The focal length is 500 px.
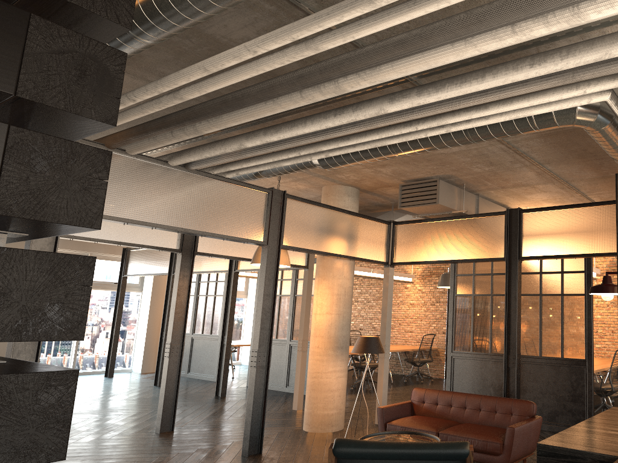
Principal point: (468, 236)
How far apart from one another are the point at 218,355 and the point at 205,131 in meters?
8.16

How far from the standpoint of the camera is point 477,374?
721 centimetres

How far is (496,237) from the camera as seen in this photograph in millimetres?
6189

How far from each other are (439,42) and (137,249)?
10.9 m

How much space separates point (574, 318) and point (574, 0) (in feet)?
16.7

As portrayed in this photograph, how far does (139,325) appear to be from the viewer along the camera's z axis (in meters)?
11.7

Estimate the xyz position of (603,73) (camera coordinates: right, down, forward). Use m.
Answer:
(0.71, -0.86, 2.64)

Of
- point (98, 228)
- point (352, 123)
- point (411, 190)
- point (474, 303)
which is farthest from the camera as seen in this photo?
point (474, 303)

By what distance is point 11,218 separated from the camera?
63.1 inches

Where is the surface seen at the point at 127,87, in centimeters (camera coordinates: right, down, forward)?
(-263, -115, 388)

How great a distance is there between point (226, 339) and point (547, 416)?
5594 mm

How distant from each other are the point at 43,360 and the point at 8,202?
11659 millimetres

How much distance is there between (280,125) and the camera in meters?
3.69

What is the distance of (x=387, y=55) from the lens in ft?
8.32

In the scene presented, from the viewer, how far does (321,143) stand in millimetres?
4009

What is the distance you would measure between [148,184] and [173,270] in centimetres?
634

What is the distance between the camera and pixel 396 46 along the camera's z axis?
97.9 inches

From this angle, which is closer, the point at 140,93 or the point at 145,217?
the point at 140,93

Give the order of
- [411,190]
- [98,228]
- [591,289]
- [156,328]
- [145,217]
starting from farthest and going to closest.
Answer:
1. [156,328]
2. [411,190]
3. [145,217]
4. [591,289]
5. [98,228]

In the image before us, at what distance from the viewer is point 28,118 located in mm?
1789

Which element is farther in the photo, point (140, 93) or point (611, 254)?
point (611, 254)

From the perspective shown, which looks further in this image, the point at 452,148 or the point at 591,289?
the point at 452,148

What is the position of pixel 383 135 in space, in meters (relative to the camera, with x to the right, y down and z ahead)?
(-0.63, -0.75, 3.69)
